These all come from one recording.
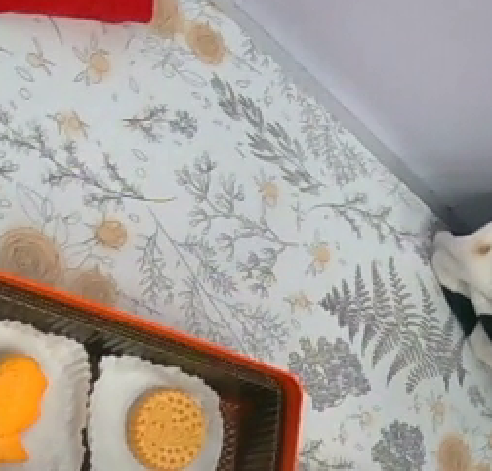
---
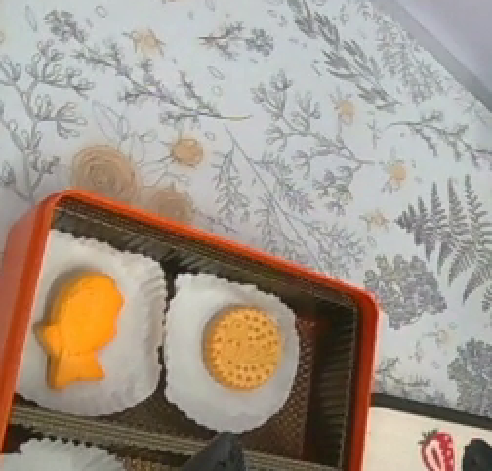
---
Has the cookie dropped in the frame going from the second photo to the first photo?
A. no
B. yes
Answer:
B
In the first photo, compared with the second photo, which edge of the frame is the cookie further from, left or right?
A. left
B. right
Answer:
B
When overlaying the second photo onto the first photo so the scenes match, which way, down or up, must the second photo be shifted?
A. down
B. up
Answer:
A
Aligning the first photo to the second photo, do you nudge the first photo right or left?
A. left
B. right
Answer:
B
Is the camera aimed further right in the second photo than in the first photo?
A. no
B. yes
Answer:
A
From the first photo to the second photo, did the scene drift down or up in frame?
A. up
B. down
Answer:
A
